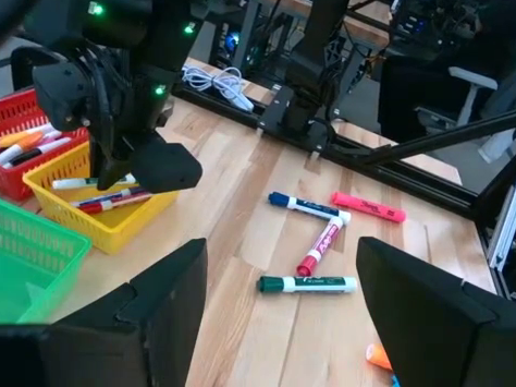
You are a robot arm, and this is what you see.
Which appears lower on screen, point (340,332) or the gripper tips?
In the shot, point (340,332) appears lower than the gripper tips.
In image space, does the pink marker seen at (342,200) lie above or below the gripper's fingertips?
In the photo, the pink marker seen at (342,200) is above the gripper's fingertips.
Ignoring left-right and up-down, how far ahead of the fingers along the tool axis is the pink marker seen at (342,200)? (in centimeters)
About 40.6 cm.
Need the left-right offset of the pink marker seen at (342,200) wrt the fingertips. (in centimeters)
It's 12.3 cm to the right.
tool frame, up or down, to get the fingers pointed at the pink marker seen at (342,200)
Move the gripper down.
